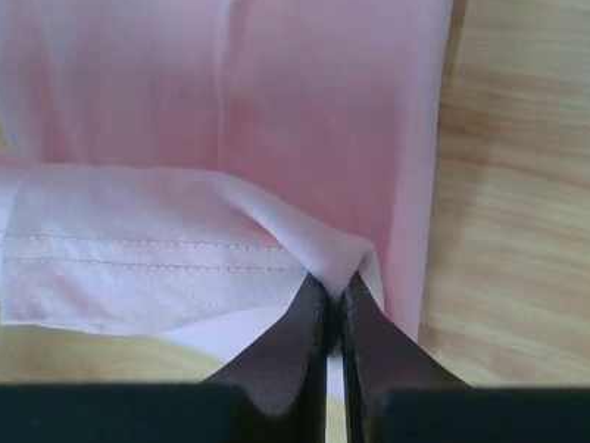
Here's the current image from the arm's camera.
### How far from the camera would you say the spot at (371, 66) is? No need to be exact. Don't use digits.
Twenty-one centimetres

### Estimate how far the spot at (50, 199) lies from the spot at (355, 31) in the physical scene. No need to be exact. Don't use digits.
Twelve centimetres

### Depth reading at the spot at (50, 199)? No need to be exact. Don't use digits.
Sixteen centimetres

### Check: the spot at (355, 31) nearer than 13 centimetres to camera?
Nope

